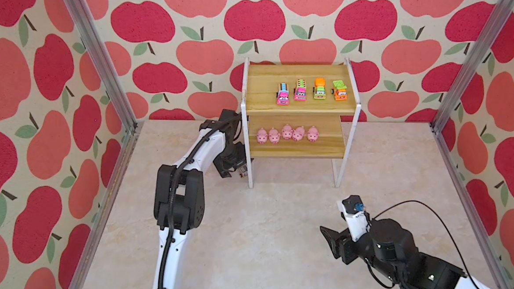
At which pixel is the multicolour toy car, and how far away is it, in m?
(339, 90), 0.812 m
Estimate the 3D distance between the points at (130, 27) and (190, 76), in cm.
23.2
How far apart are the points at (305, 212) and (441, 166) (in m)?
0.512
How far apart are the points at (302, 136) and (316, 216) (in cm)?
24.9
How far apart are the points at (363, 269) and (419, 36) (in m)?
0.731
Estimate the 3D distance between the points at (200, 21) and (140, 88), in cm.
34.8
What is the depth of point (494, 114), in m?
0.976
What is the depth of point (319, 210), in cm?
100.5
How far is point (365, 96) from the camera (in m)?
1.177
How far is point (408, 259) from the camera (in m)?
0.570
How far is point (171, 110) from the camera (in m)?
1.225
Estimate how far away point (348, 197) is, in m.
0.665
